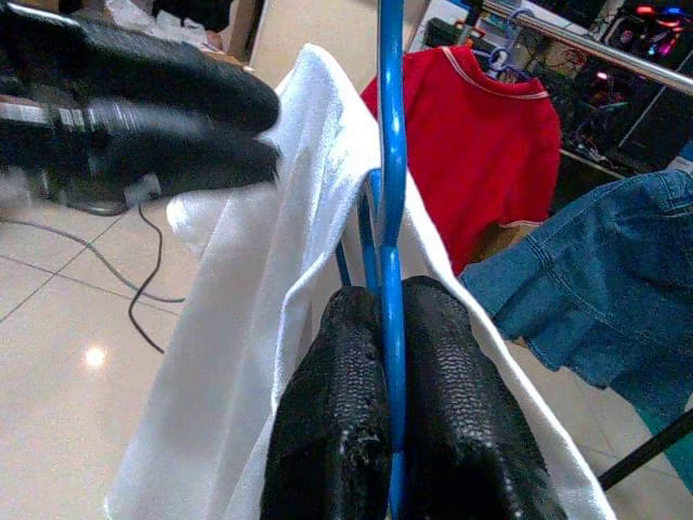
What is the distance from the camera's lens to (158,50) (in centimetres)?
11.9

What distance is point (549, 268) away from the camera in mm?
652

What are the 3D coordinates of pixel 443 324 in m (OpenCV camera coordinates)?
(0.017, 0.012, 0.075)

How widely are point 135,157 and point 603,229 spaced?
659mm

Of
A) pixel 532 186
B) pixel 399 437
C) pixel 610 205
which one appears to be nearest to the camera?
pixel 399 437

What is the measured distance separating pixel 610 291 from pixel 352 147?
26.38 inches

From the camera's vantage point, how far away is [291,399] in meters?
0.07

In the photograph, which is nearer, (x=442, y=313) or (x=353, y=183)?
(x=442, y=313)

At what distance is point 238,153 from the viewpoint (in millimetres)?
133

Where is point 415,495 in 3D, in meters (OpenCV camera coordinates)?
(0.010, 0.035, 0.062)

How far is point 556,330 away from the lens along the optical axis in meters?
0.71

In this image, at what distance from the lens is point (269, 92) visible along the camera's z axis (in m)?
0.14

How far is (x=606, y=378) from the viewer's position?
28.58 inches

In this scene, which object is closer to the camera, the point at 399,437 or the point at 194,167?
the point at 399,437

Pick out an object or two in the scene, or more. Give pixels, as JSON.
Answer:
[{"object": "blue hanger", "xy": [390, 217]}]

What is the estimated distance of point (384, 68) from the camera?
81mm

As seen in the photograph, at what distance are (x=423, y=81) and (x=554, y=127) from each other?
0.27 metres

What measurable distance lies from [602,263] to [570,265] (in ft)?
0.15
